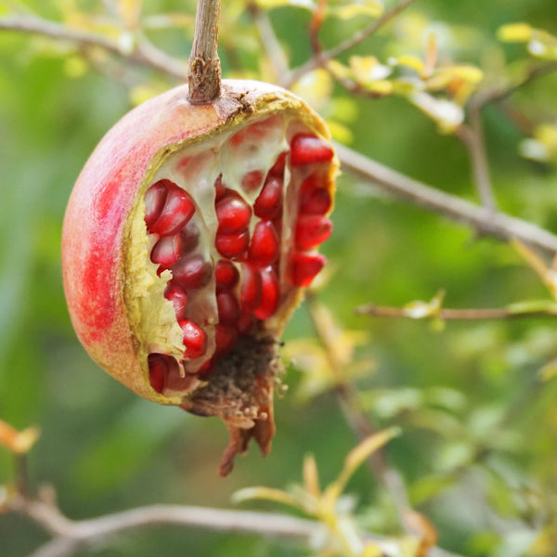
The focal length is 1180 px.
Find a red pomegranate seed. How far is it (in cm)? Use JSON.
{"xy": [173, 211], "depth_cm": 25.3}
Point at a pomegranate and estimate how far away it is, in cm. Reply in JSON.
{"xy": [199, 247], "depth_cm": 26.7}
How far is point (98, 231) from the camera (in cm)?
23.2
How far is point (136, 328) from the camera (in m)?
0.24
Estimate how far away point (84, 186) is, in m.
0.24
